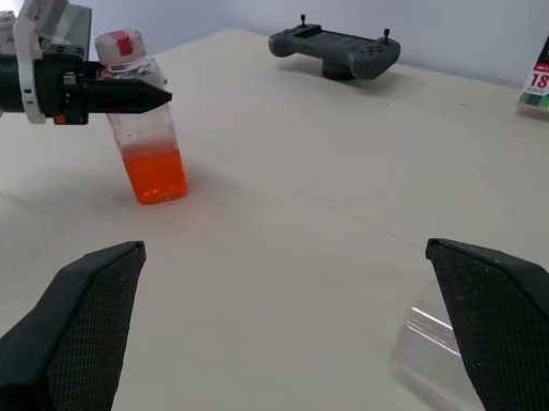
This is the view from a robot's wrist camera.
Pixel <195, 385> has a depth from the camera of 26cm.
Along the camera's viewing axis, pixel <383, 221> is 38cm out.
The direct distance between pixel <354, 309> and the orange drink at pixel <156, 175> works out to 22cm.
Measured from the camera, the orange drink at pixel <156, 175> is 40cm away.
